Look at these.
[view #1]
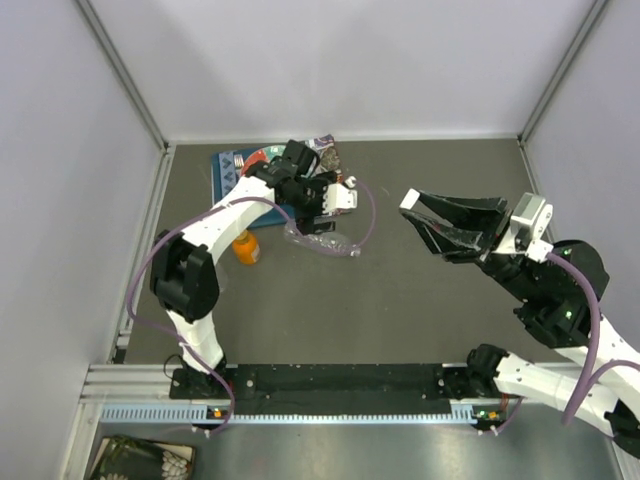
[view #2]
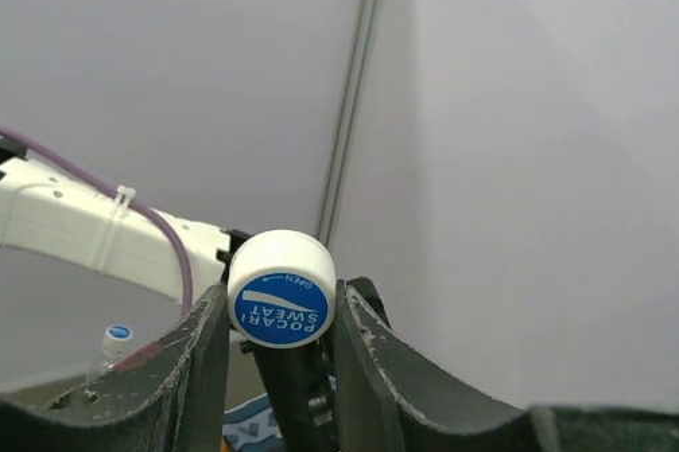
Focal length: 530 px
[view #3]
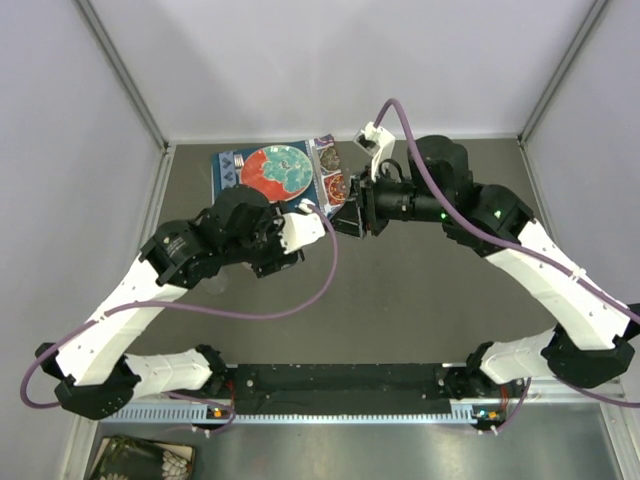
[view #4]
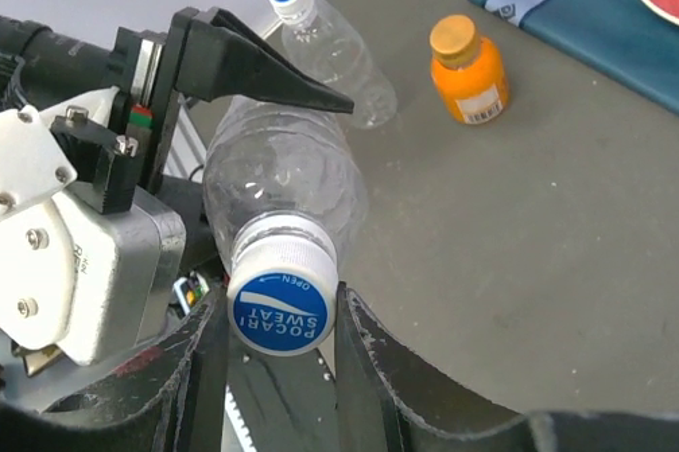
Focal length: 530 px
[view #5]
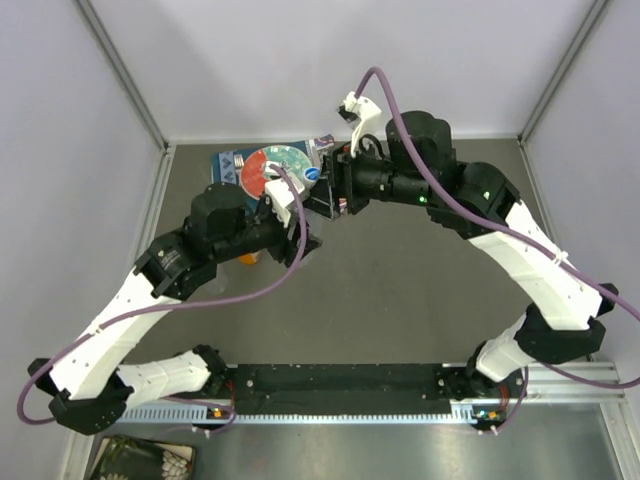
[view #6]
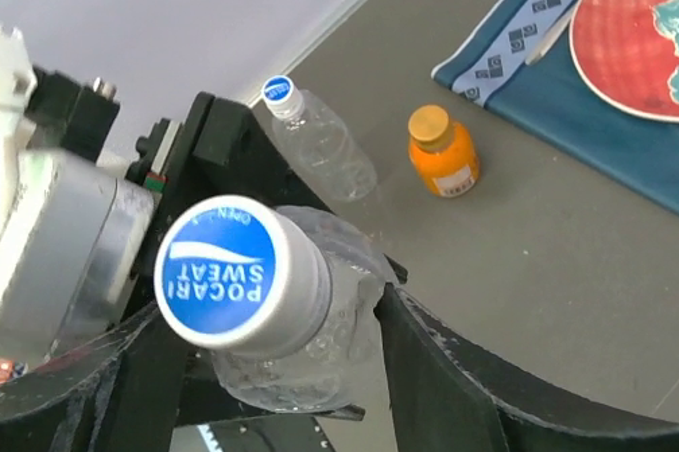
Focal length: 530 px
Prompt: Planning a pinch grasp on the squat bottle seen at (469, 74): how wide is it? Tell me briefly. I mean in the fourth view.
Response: Looks like 6 centimetres.

